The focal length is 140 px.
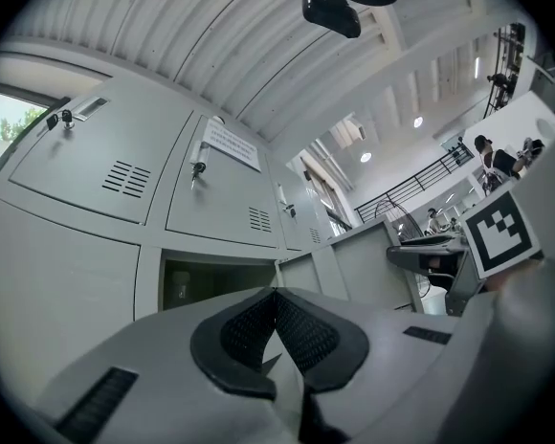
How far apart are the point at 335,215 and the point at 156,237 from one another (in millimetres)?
4338

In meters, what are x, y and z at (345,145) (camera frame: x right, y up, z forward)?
(2.519, 2.773, 4.612)

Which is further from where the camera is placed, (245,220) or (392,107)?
(392,107)

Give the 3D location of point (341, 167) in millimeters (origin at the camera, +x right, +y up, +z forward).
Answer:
(2634, 2218, 5450)

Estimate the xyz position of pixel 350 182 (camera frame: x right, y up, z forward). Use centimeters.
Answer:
(327.0, 175.2, 590.4)

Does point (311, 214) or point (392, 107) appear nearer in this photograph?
point (311, 214)

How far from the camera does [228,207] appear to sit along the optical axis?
1.018 feet

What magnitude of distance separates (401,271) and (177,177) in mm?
428

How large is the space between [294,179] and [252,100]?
1.180 metres

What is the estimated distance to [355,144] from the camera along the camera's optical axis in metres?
4.492

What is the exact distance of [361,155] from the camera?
192.77 inches

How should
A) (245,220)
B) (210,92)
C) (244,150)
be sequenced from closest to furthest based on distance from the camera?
(245,220) → (244,150) → (210,92)

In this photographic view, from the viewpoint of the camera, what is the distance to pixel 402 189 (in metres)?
4.228

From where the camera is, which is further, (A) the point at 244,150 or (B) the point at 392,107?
(B) the point at 392,107

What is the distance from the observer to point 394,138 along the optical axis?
401.8cm

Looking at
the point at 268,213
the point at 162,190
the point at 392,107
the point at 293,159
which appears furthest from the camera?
the point at 392,107

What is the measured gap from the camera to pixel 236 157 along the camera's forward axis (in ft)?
1.349

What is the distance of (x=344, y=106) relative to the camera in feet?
3.681

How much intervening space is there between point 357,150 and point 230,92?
524.5 cm

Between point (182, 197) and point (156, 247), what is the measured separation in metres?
0.104

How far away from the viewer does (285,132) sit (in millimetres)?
1505

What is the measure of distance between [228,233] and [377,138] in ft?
20.024

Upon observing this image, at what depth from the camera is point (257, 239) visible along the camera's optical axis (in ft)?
1.096
